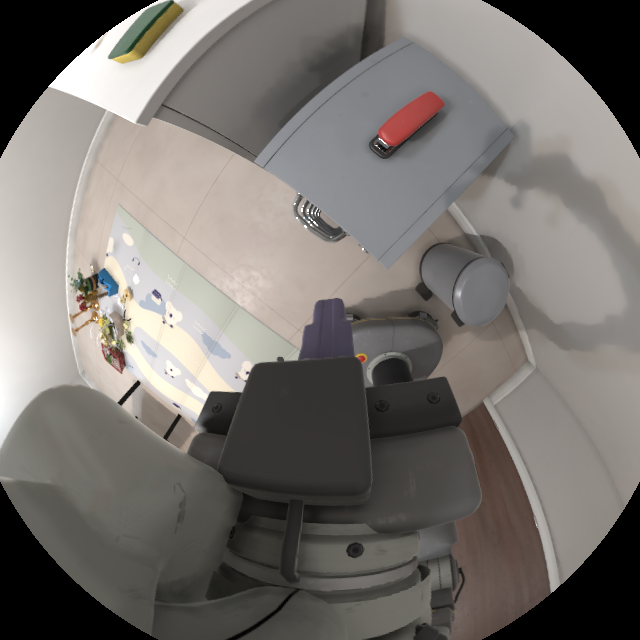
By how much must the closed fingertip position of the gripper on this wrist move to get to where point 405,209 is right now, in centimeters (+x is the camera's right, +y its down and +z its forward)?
(12.2, -16.5, 12.5)

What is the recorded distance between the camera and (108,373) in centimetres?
163.7

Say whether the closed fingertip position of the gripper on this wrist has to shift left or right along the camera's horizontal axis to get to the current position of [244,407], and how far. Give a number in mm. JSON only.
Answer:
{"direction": "left", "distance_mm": 26}

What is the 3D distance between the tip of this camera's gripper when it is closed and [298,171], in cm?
25.1

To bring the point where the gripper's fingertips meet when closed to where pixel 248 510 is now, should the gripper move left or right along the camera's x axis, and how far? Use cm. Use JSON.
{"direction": "left", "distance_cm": 2.8}

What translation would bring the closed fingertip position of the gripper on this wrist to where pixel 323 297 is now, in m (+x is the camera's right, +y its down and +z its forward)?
(0.008, -0.103, 0.862)

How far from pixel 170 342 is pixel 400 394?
1.59 meters

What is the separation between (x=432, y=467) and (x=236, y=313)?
1156mm

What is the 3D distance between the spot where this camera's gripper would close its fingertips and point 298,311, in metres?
0.91

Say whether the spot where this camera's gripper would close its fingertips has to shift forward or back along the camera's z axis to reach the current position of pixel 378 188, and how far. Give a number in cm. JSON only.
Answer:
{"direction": "forward", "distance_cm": 11.5}

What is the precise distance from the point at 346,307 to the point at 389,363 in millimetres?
364

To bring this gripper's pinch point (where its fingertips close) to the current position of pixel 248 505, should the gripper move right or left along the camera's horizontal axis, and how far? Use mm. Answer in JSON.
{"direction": "left", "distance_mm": 28}

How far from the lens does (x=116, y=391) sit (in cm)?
178.5

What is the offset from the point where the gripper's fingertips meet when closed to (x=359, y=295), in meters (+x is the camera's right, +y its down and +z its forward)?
(0.177, -0.112, 0.842)

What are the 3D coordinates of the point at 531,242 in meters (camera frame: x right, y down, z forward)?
(0.643, -0.236, 0.400)

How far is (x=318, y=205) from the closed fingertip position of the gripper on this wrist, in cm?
21.7

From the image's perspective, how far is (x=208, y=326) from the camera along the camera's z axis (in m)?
1.15

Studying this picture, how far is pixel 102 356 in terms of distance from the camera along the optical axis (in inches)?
59.58

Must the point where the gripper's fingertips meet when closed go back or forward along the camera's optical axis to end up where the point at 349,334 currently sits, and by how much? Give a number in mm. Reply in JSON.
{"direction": "back", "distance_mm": 45}

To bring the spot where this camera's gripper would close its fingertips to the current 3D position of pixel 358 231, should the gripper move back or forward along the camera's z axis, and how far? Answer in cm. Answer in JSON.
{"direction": "forward", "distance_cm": 14.9}
